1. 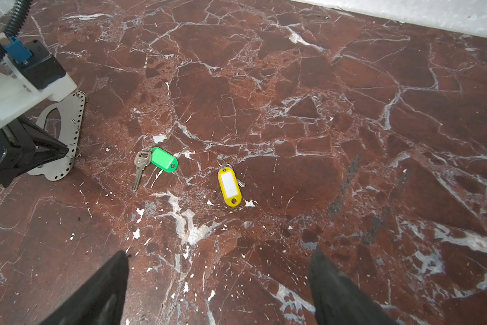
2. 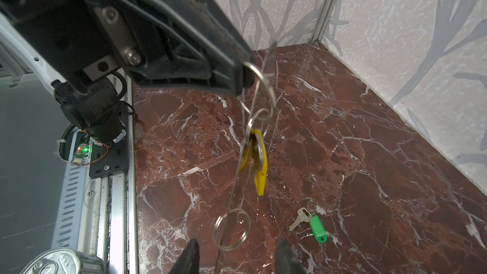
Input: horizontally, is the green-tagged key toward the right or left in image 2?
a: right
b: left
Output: a
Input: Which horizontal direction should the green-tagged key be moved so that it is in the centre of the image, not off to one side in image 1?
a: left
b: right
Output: b
